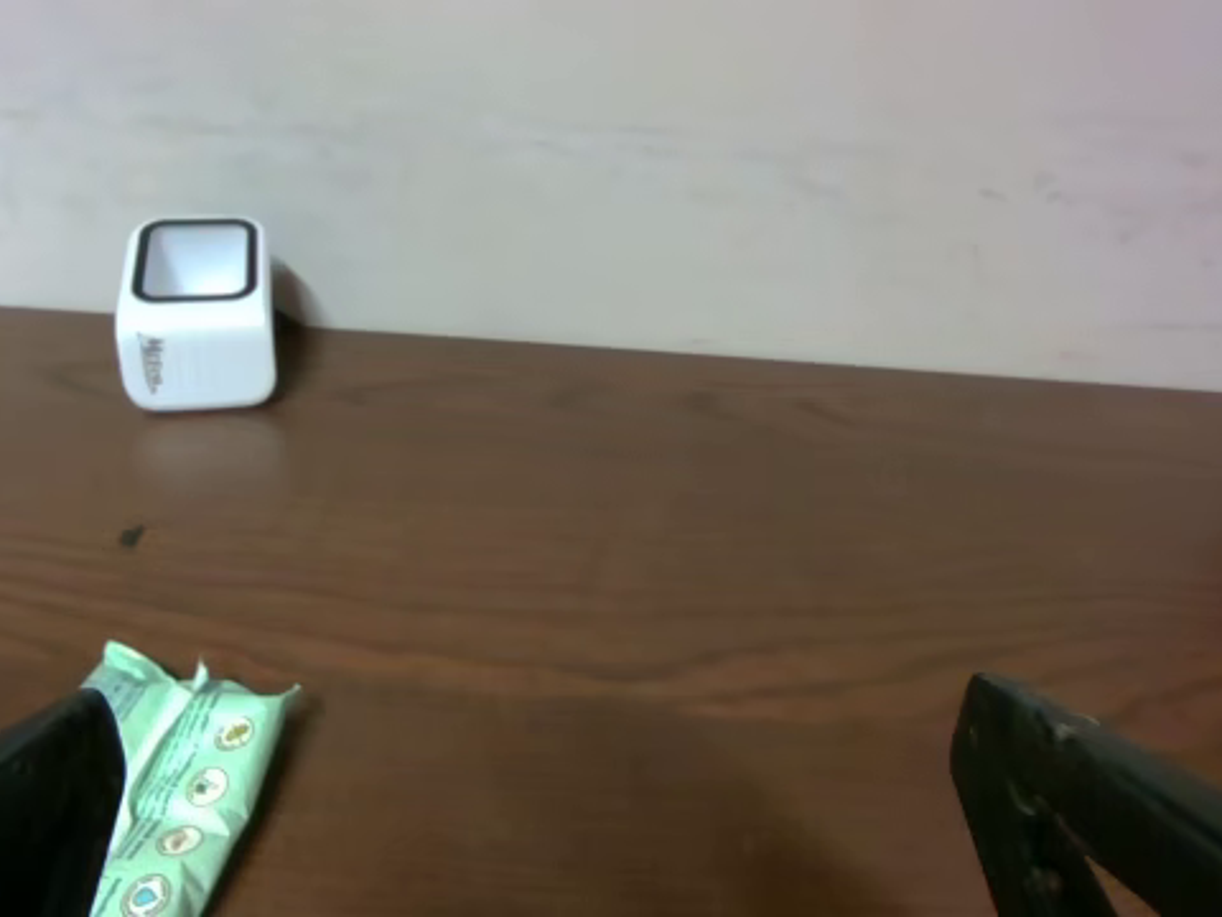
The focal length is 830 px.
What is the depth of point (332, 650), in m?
0.336
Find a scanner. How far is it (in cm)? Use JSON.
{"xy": [199, 312], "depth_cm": 47.8}
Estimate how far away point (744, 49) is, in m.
0.511
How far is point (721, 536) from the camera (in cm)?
41.6
